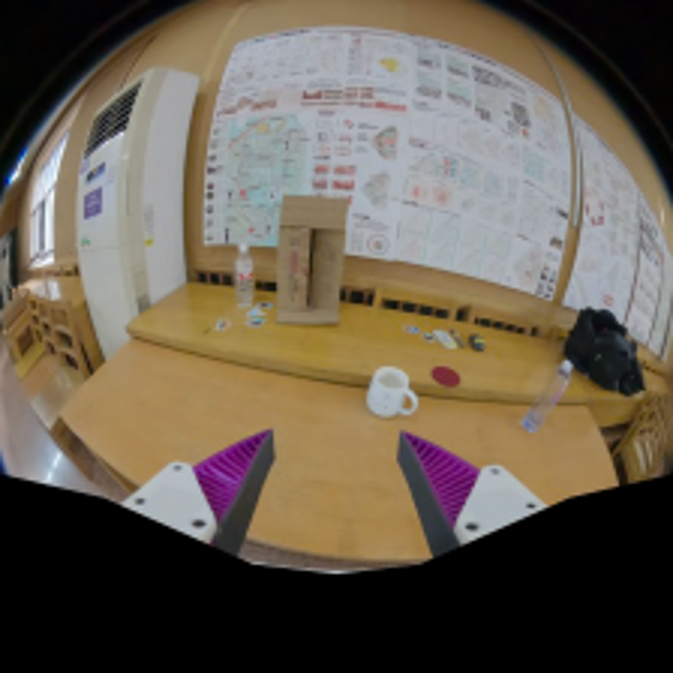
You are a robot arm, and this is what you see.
**Question:** Range to the tall cardboard box at [310, 235]?
**Answer:** 840 mm.

**Question:** Hey, how wide's the white cup at [389, 392]?
**Answer:** 103 mm.

**Question:** What distance is there between the tall cardboard box at [310, 235] and the white cup at [389, 392]?
**Answer:** 576 mm.

**Question:** the white cup at [389, 392] or the white air conditioner at [142, 256] nearer to camera
**Answer:** The white cup.

